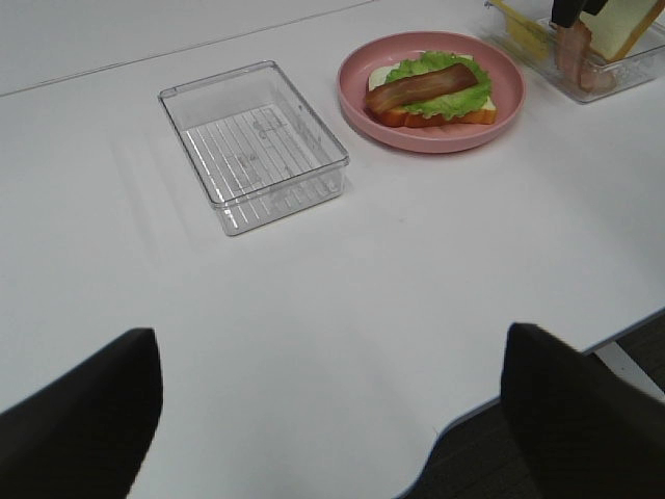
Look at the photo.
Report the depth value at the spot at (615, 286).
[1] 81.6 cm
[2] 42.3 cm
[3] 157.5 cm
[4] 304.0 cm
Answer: 2
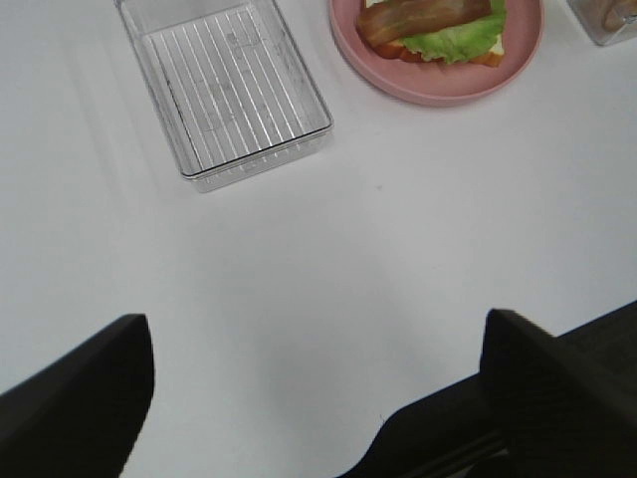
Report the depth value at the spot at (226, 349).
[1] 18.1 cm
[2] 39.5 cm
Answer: 2
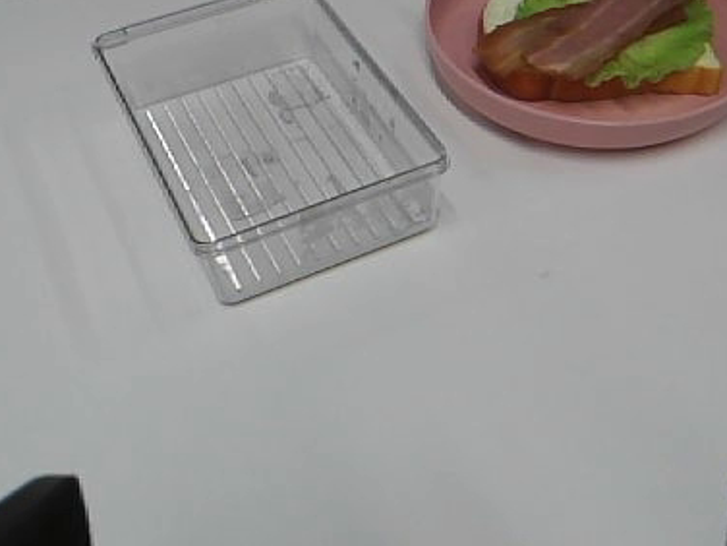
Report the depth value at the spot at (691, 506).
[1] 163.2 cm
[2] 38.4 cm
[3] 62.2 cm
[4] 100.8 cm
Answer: 2
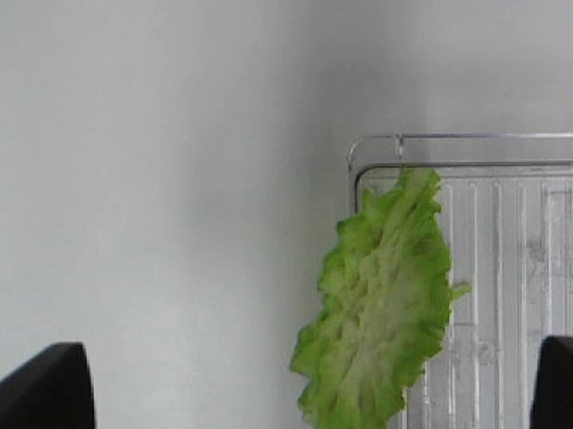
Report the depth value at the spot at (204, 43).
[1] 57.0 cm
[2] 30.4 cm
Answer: 2
